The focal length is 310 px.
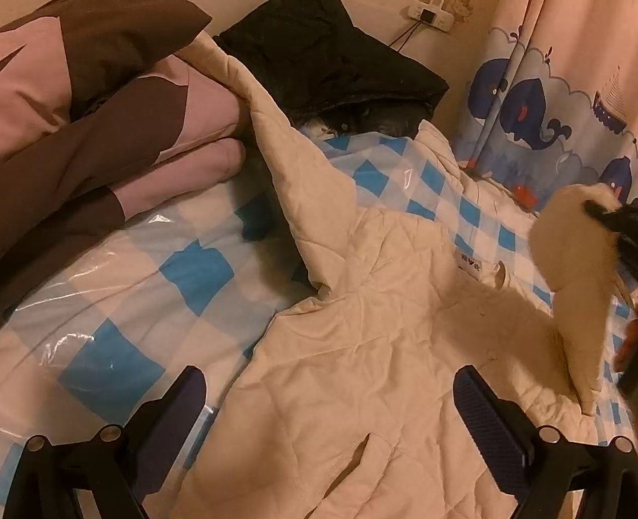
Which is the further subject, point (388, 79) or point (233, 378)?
point (388, 79)

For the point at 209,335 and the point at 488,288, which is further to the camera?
the point at 488,288

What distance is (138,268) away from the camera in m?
0.19

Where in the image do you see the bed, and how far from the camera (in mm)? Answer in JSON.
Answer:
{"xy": [94, 317], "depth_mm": 158}

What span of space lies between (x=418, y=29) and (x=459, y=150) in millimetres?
444

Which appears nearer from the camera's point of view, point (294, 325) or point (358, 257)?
point (294, 325)

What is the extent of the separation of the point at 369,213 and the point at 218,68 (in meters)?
0.29

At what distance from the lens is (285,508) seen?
152 mm

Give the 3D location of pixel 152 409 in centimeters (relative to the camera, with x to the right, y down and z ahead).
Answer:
(-5.0, 4.3, 7.4)

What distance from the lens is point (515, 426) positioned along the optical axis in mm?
64

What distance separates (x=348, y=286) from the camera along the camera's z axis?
33.5 cm

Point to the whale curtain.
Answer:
(581, 106)

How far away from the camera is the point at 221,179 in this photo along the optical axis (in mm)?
267

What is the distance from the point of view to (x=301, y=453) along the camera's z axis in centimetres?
18.3

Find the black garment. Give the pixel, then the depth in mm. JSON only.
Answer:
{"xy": [330, 56], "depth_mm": 517}

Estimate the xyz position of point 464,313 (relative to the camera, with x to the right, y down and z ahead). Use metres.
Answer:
(0.204, 0.073, 0.394)

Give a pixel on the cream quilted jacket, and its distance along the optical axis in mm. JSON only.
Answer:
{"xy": [380, 407], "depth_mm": 237}

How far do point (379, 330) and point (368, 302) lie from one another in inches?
1.37

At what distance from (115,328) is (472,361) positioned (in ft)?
1.19

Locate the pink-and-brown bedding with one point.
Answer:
[54,121]

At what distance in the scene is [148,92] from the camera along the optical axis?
0.16 m

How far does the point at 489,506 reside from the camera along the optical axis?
0.17m
